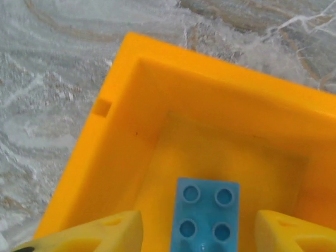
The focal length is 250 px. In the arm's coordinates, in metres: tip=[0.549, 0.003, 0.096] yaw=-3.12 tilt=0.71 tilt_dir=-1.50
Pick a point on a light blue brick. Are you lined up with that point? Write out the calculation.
Light blue brick: at (204, 232)
Where the gripper would land if lowered vertically: (199, 221)
Error right in the image ≈ 0.002 m
Error up in the image ≈ -0.005 m
Image right, in the arm's axes = (cos(yaw), sin(yaw)) = (cos(-3.12), sin(-3.12)) = (-1.000, -0.022)
Image up, in the arm's axes = (-sin(yaw), cos(yaw)) = (0.022, -1.000)
Move = error right × image right + error up × image up = 0.002 × (-1.000, -0.022) + (-0.005) × (0.022, -1.000) = (-0.002, 0.005) m
New position = tip + move = (0.549, 0.003) + (-0.002, 0.005) = (0.547, 0.008) m
Distance to move = √((-0.002)² + 0.005²) = 0.005 m
Lined up (within 0.02 m)? 0.005 < 0.02, so yes
